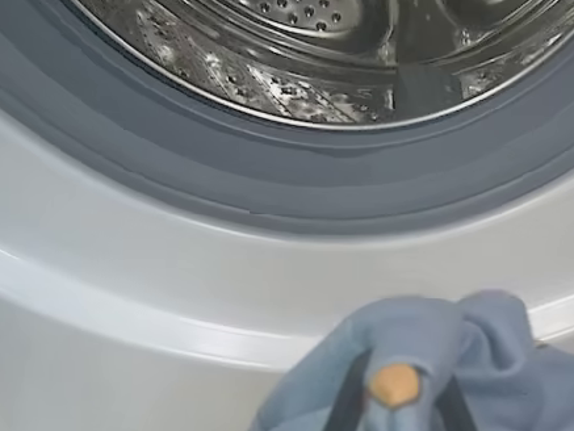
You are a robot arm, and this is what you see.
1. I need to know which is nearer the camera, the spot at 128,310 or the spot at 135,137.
I'd say the spot at 135,137.
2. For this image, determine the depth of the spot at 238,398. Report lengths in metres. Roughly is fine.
Depth: 0.35 m.
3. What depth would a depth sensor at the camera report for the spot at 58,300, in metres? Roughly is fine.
The depth is 0.32 m.
